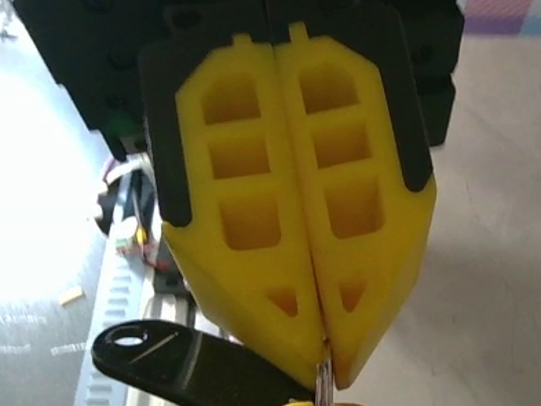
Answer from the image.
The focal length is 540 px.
Input: Pixel (132, 90) vs pixel (230, 289), which is nearer the lens?
Output: pixel (230, 289)
Input: If you measured straight from the black key @ (179, 368) to pixel (132, 90) with a ruler, what would you get?
Output: ~6.8 centimeters
Input: Camera-to-pixel (292, 174) range?
Output: ~9.8 centimeters
Input: Which of pixel (445, 262) and pixel (229, 355) is at the front, depth-wise?
Output: pixel (229, 355)
Input: Could you estimate how far the black key @ (179, 368) is from the camera?
Output: ~10.5 centimeters
Input: How far is pixel (280, 342) from pixel (445, 262)?
Output: ~42.8 centimeters
Input: Kindly provide the distance between pixel (230, 289) and pixel (292, 174).
Output: ~2.3 centimeters
